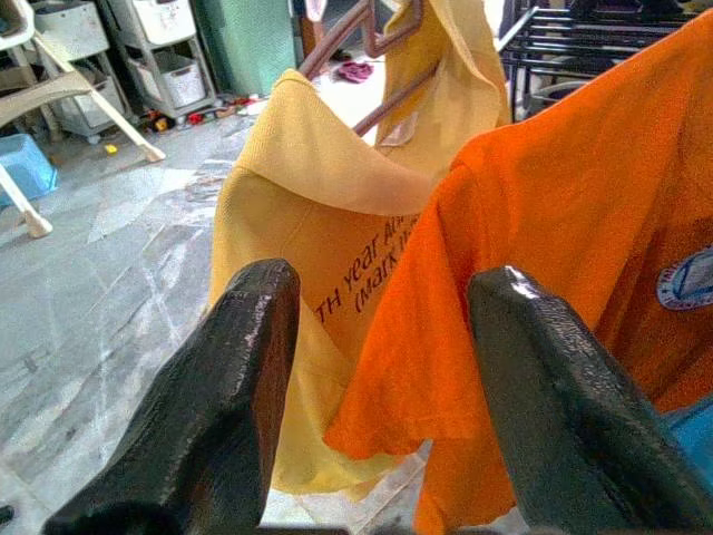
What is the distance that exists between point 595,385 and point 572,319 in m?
0.013

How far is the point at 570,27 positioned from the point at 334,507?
1.149 m

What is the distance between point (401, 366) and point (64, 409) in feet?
3.334

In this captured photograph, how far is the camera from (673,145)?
0.203 m

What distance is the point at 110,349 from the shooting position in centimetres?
108.8

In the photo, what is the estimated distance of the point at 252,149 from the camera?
22.2cm

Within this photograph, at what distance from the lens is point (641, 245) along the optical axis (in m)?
0.236

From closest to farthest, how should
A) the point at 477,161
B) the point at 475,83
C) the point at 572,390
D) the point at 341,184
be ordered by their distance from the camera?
the point at 572,390, the point at 477,161, the point at 341,184, the point at 475,83

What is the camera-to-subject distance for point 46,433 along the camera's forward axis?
0.934 m

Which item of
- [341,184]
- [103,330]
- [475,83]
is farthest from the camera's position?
[103,330]

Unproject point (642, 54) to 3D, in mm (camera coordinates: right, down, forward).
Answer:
(122, -89, 193)

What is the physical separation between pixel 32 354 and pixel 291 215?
3.764 ft

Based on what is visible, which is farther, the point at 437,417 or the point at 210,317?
the point at 437,417

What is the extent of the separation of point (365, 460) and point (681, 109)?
0.258 m

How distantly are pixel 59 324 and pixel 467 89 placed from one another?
120.8 cm

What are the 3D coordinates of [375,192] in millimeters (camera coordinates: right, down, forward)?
(12, -41, 267)

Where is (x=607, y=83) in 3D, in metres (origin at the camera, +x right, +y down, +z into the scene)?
(0.108, -0.077, 0.193)

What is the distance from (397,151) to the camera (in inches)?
14.40

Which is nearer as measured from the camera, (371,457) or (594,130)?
(594,130)

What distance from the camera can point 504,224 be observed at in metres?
0.202

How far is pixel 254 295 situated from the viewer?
0.078 m

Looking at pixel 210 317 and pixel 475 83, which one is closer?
pixel 210 317

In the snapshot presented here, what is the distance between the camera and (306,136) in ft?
0.765
